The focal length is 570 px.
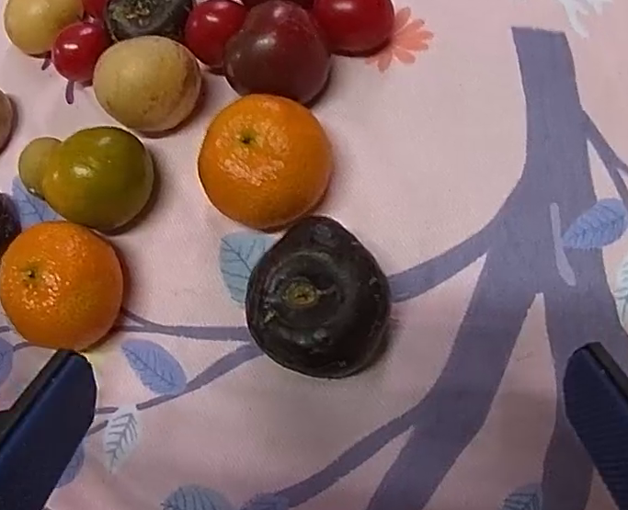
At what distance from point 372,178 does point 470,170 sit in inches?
1.38

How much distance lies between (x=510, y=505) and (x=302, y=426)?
0.070 m

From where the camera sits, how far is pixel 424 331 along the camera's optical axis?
0.178m

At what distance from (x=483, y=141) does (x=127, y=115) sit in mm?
132

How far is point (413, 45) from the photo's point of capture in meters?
0.213

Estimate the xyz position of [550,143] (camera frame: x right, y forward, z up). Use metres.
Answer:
(0.086, 0.189, 0.039)

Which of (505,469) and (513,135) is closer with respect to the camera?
(505,469)

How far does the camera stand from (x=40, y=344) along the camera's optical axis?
0.586 ft

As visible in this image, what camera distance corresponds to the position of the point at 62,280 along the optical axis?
172 millimetres

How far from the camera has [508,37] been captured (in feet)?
0.676

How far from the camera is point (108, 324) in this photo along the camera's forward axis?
0.187 m

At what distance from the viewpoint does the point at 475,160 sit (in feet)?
0.636

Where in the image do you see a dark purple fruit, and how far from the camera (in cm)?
(317, 296), 16.8 cm

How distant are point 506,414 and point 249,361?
3.34 inches

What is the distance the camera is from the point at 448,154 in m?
0.196

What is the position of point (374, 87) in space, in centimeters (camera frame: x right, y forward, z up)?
(2.3, 21.1, 6.5)

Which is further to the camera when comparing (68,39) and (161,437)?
(68,39)

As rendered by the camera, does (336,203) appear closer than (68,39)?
Yes
